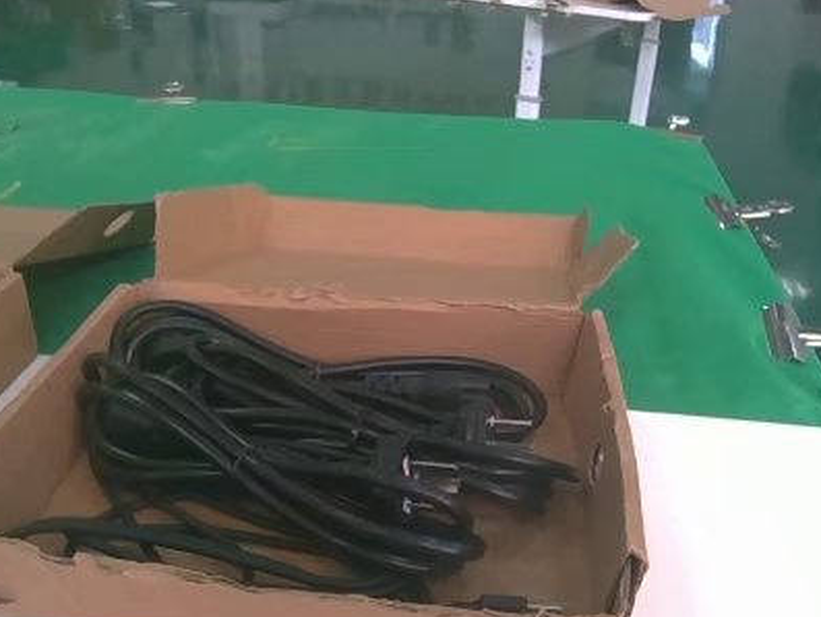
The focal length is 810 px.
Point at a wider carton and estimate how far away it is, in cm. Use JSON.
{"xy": [338, 313], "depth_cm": 43.0}
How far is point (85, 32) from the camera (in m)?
4.06
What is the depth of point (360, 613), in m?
0.26
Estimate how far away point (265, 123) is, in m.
0.87
